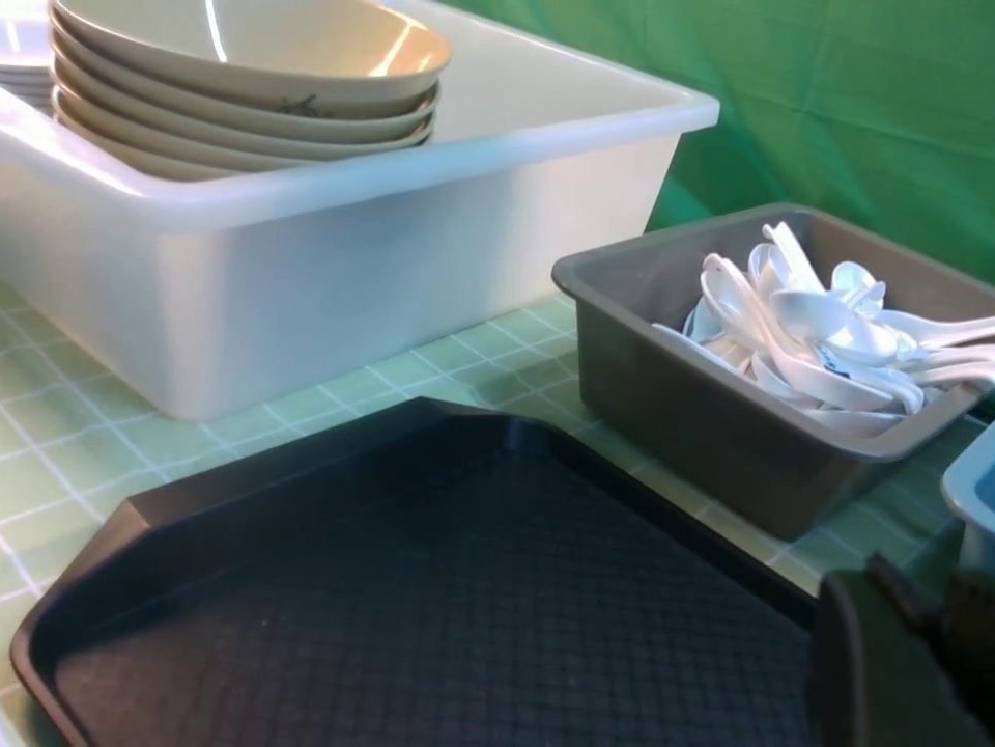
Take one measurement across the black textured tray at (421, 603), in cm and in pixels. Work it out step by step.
Actual size ≈ 31.8 cm
Edge pixels: (63, 572), (776, 572)
Size in the image = 776 - 63 = 713 px
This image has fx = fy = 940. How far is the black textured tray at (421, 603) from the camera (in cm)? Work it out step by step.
Depth = focal length · actual size / size in the image = 940 · 31.8 / 713 = 41.9 cm
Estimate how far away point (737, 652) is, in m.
0.430
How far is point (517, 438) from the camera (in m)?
0.534
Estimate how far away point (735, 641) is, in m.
0.436
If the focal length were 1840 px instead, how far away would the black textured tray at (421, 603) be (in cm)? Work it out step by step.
Depth = focal length · actual size / size in the image = 1840 · 31.8 / 713 = 82.1 cm
